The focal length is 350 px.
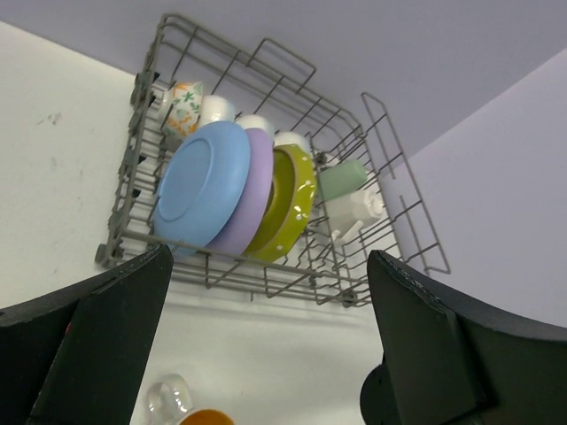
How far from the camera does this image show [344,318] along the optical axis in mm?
708

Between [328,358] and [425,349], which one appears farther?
[328,358]

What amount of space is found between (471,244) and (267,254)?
0.637m

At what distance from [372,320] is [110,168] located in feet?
1.966

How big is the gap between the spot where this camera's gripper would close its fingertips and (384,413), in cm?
15.6

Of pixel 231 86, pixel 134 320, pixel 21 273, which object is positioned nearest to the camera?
pixel 134 320

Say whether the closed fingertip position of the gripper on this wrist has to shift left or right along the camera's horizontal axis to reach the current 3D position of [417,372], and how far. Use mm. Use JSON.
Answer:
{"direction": "right", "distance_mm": 44}

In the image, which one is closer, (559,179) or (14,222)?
(14,222)

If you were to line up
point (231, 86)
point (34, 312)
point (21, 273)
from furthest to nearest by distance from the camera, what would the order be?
1. point (231, 86)
2. point (21, 273)
3. point (34, 312)

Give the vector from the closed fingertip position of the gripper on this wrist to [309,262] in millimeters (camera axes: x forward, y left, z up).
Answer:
(527, -59, -75)

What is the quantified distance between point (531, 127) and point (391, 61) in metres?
0.382

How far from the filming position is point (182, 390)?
0.368 metres

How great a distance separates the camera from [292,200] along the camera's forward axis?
1.490 ft

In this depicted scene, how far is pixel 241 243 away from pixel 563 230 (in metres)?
0.714

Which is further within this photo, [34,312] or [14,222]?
[14,222]

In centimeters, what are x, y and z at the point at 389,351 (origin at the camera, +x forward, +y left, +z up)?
(12.1, -3.8, -4.8)

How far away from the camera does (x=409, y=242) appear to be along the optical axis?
1007mm

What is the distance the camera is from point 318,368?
61.0cm

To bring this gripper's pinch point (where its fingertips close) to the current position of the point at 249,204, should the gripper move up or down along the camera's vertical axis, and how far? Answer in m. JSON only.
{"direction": "up", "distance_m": 0.029}

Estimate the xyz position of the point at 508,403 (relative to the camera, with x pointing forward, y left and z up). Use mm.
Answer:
(60, -40, -33)

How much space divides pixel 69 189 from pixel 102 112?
0.170 metres

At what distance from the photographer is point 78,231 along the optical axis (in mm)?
480

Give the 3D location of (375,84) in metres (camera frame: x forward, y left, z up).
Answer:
(0.798, -0.215, 0.301)

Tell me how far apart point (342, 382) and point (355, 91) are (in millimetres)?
622

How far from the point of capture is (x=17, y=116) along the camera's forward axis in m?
0.507

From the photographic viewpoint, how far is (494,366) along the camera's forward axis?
2.37 inches

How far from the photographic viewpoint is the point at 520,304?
2.504 ft
